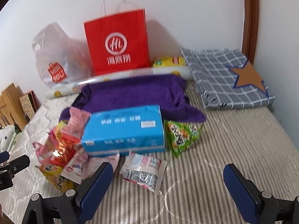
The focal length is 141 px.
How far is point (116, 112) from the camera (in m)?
0.275
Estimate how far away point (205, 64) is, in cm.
47.1
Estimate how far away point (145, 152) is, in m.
0.265
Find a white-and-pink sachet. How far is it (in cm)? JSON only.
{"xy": [144, 170], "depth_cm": 21.7}
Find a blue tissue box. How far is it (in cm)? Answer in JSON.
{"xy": [123, 127], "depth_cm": 24.2}
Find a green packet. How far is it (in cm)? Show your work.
Location: (182, 133)
Opposite edges: (181, 152), (183, 122)
Apparent size = sqrt((183 - 181)^2 + (152 - 122)^2) = 30 px
Physical size ≈ 5.7 cm
Distance from the camera = focal length * physical size / apparent size = 141 * 5.7 / 30 = 26.8 cm
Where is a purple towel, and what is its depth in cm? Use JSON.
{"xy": [130, 93], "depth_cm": 43.5}
